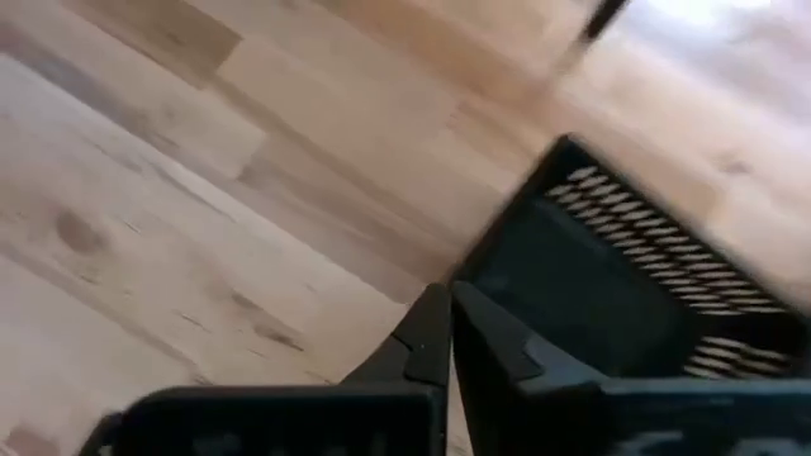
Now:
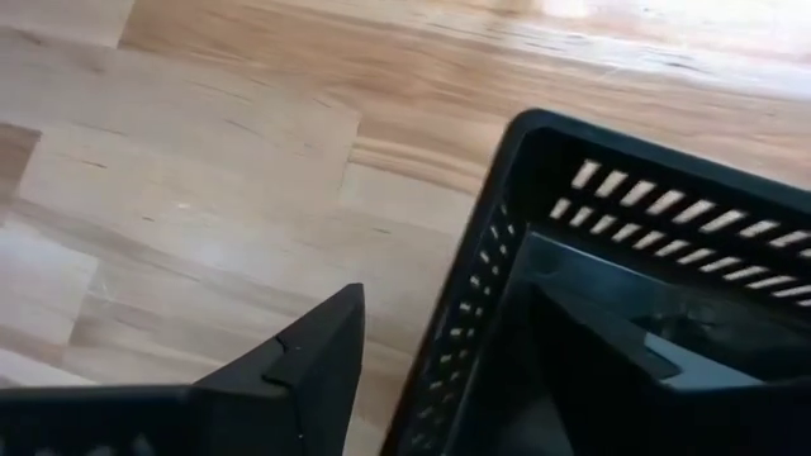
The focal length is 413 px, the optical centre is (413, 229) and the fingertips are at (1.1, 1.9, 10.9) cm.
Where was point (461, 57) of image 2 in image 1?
[530, 86]
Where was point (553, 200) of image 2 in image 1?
[553, 185]
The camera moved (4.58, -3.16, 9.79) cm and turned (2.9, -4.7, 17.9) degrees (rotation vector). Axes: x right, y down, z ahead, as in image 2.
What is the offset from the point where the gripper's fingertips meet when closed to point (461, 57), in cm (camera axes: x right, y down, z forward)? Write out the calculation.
In image 1: (530, 86)
Lens distortion: small
Corrected for the turn = (530, 86) rotated by (-2.9, 4.7, -17.9) degrees = (517, 72)
Parallax in x = 517 - 461 = 56 px
Pixels from centre = 517 - 413 = 104 px
Depth = (focal length × move right - pixels from centre × move ahead) / parallax = (413 × 4.58 - 104 × 9.79) / 56 = (1891.54 - 1018.16) / 56 = 873.38 / 56 = 15.6 cm
Right of the camera = (x - centre x) × depth / focal length = (461 - 413) × 15.6 / 413 = 1.8 cm
Down from the camera = (y - centre y) × depth / focal length = (57 - 229) × 15.6 / 413 = -6.5 cm
From the fingertips = (right, down, depth) - fingertips = (1.8, -6.5, 15.6) - (1.1, 1.9, 10.9) = (0.7, -8.4, 4.7) cm
Is that point where the fingertips would close? no
